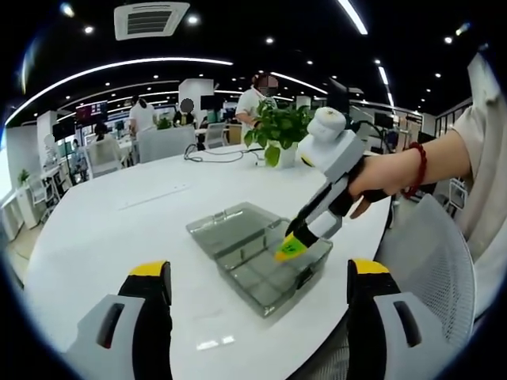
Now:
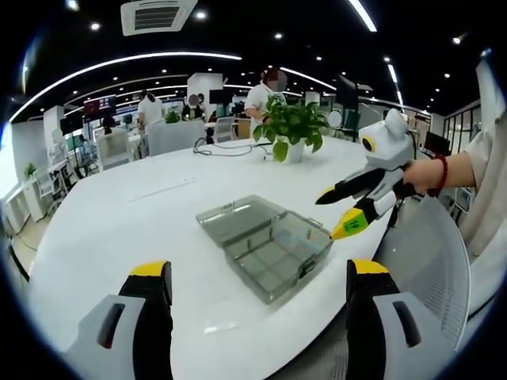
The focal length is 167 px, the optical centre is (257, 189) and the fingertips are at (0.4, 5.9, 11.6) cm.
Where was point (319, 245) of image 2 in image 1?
[316, 253]
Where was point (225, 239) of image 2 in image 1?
[217, 250]
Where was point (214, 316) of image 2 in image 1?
[208, 331]
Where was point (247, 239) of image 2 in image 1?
[240, 249]
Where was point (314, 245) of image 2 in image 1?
[310, 252]
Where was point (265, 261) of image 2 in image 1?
[260, 272]
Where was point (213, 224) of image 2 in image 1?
[204, 234]
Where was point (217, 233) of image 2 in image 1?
[208, 243]
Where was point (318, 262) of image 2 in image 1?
[316, 271]
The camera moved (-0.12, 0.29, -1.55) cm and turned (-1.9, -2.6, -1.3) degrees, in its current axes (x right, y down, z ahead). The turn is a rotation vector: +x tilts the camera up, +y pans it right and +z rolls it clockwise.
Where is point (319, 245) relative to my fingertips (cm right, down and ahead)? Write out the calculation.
In image 1: (316, 253)
Lens distortion: small
Without the rotation = (316, 253) rotated by (1.9, 2.6, 1.3) degrees = (322, 249)
Disparity in y = 249 - 245 = 4 px, too small to triangulate
Depth by eye ~ 28.7 cm
Right of the camera ~ 11.7 cm
Down from the camera ~ 10.6 cm
Offset = (right, down, depth) - fingertips = (11.7, 10.6, 28.7) - (0.4, 5.9, 11.6) = (11.3, 4.7, 17.1) cm
Would closing now pinch that exact spot? no
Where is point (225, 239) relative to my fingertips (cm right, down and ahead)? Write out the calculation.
In image 1: (217, 250)
Lens distortion: small
Without the rotation = (217, 250) rotated by (1.9, 2.6, 1.3) degrees = (224, 242)
Disparity in y = 242 - 239 = 3 px, too small to triangulate
Depth by eye ~ 28.2 cm
Right of the camera ~ -5.7 cm
Down from the camera ~ 8.8 cm
Offset = (right, down, depth) - fingertips = (-5.7, 8.8, 28.2) - (0.4, 5.9, 11.6) = (-6.1, 2.9, 16.6) cm
Would closing now pinch that exact spot? no
